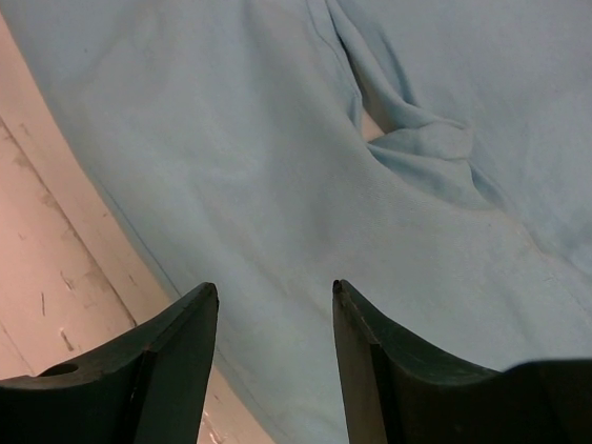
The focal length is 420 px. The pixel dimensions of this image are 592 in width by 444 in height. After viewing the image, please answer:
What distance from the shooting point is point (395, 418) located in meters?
0.06

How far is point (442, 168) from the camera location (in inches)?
12.10

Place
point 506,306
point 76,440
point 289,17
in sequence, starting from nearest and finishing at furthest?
1. point 76,440
2. point 506,306
3. point 289,17

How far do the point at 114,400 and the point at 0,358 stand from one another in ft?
1.15

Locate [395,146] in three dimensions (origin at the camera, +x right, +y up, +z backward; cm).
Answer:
(7.4, 5.6, -31.2)

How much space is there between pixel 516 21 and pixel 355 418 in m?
0.32

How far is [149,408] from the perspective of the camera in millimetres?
76

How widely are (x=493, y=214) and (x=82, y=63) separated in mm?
343

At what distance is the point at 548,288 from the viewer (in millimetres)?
295

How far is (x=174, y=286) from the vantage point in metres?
0.32

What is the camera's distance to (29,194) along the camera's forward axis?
13.20 inches

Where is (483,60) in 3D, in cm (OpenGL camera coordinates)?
(13.8, 11.9, -31.0)

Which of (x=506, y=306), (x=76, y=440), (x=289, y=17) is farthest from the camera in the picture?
(x=289, y=17)

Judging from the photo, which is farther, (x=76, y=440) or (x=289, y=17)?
(x=289, y=17)

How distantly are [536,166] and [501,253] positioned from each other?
0.07 m

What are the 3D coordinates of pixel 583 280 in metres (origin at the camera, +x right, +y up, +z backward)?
(0.204, -0.041, -0.294)

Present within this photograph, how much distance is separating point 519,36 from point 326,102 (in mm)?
149

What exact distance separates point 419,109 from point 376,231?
0.314 ft

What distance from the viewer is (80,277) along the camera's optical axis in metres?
0.33

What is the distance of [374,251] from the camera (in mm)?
308

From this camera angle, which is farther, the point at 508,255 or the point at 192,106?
the point at 192,106

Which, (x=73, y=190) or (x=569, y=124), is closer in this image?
(x=569, y=124)

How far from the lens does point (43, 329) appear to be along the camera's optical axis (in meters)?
0.33
